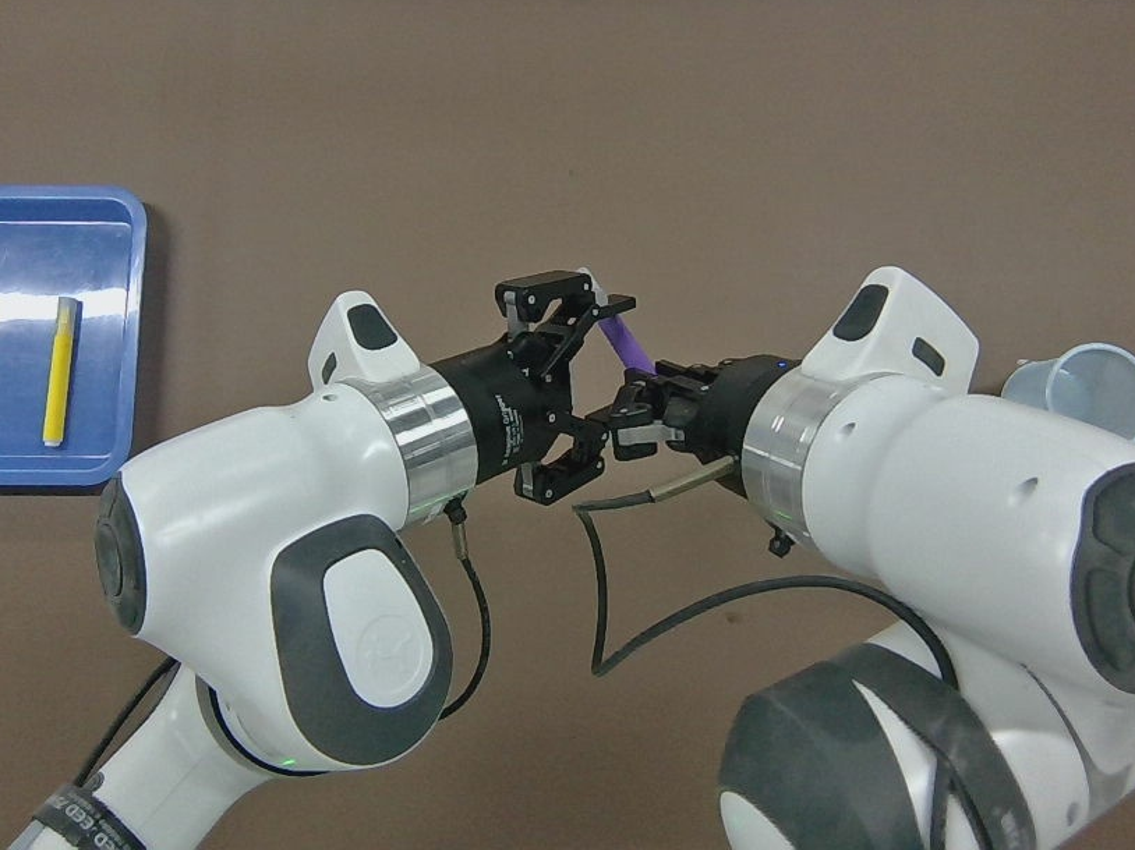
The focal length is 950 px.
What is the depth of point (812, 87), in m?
0.925
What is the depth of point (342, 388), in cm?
49.3
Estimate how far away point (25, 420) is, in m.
0.856
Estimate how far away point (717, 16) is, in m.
0.932
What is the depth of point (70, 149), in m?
0.897
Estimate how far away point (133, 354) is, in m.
0.848
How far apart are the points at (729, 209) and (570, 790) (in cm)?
54.0
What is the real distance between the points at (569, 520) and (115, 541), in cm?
49.3
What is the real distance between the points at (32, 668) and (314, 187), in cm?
48.9
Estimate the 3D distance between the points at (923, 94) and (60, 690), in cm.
95.7
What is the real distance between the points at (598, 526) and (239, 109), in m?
0.521
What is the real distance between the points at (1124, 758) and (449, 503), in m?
0.323
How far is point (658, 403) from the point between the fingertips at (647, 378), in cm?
5.3
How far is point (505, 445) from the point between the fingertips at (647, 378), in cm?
12.4
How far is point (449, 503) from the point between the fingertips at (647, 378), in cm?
16.9
